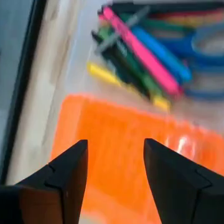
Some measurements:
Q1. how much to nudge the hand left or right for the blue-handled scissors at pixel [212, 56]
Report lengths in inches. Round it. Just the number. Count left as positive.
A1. -4

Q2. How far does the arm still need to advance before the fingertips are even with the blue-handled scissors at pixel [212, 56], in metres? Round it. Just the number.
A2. 0.10

